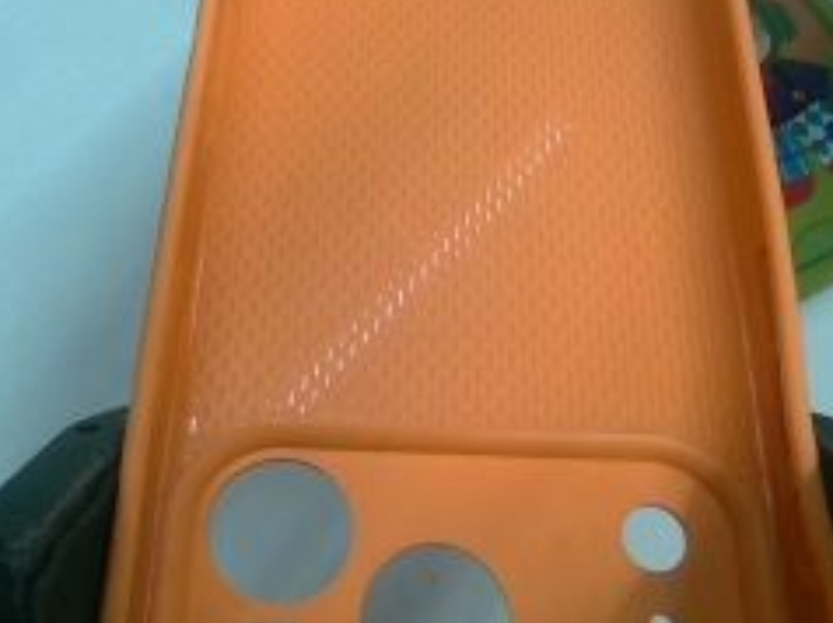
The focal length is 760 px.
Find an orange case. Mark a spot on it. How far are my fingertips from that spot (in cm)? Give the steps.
Where the fingertips would meet: at (457, 442), depth ~ 11.2 cm
Orange case: at (474, 313), depth ~ 8.8 cm
Forward = object depth - fingertip depth = 8.8 - 11.2 = -2.4 cm
Right of the fingertips ~ 0.0 cm
Down from the fingertips ~ -1.6 cm
Straight-line distance = sqrt(forward**2 + right**2 + down**2) = sqrt((-2.4)**2 + 0.0**2 + (-1.6)**2) = 2.9 cm
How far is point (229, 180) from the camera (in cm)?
9.4
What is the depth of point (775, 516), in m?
0.078
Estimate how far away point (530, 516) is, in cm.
7.9
